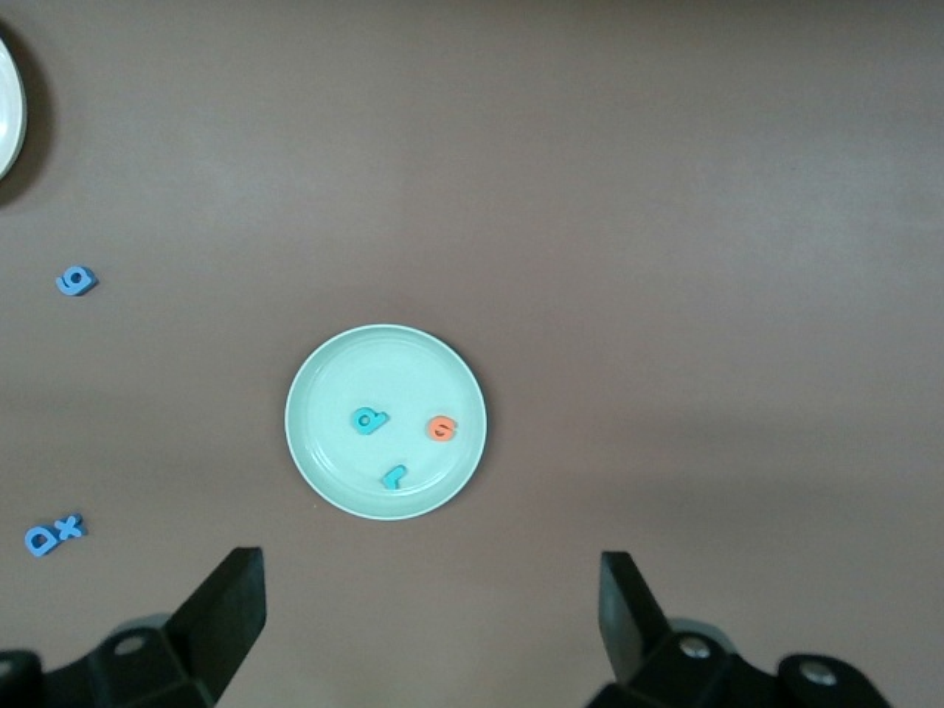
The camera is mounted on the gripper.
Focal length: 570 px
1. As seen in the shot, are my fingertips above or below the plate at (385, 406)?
below
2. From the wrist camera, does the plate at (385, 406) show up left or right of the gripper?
left
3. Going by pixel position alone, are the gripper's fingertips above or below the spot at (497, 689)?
above
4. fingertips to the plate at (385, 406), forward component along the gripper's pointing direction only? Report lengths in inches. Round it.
16in
